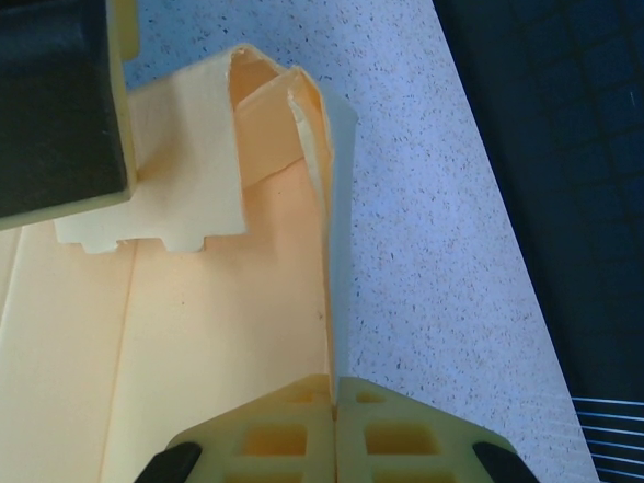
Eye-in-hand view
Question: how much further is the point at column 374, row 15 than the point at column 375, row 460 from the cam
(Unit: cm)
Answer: About 26.2 cm

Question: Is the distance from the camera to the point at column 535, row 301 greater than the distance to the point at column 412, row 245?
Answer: Yes

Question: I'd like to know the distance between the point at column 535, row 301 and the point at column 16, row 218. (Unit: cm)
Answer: About 44.0 cm

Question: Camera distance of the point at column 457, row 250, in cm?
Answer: About 34.4 cm

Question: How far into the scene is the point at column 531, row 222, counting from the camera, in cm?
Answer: About 42.6 cm

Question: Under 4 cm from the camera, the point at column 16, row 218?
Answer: No

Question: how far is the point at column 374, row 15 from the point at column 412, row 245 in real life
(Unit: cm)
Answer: About 17.7 cm

